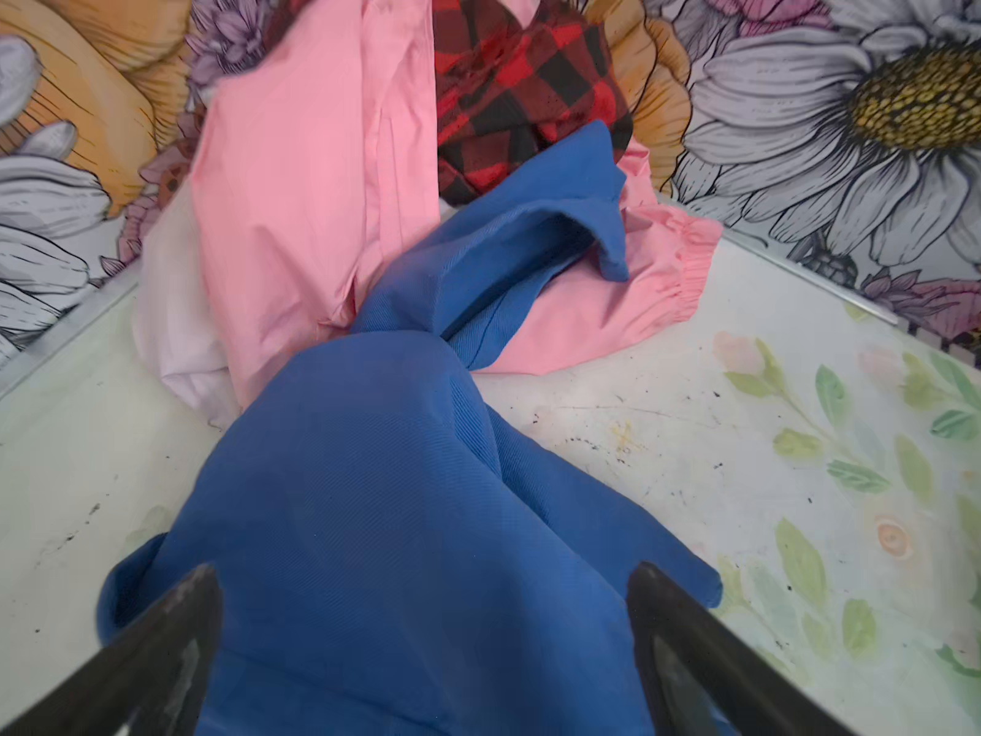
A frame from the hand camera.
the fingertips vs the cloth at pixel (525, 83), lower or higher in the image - Lower.
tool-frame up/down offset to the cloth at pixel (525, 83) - Up 120 millimetres.
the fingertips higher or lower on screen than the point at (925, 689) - Higher.
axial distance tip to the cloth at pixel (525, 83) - 306 millimetres.
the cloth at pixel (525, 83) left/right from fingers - Right 79 millimetres.
